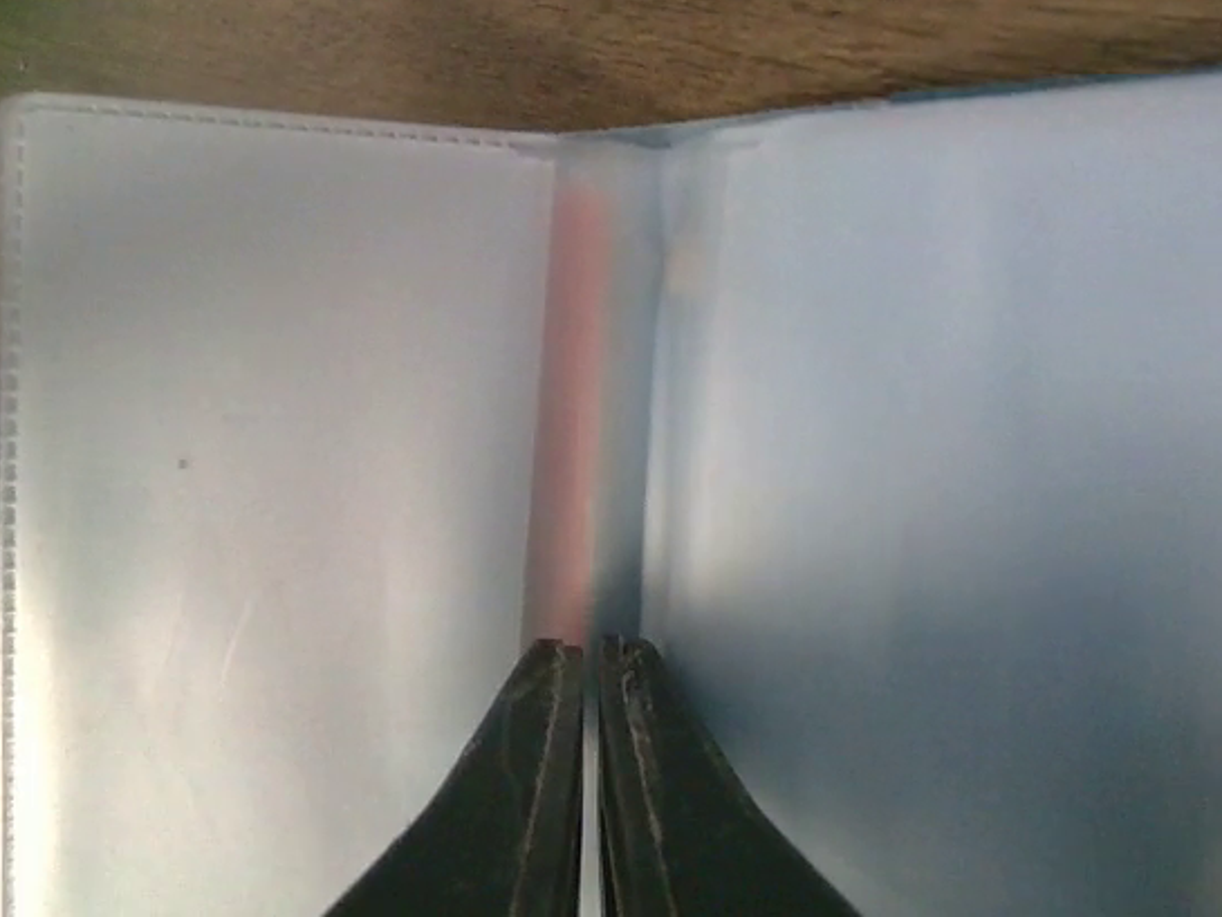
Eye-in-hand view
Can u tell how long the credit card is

4.8 centimetres.

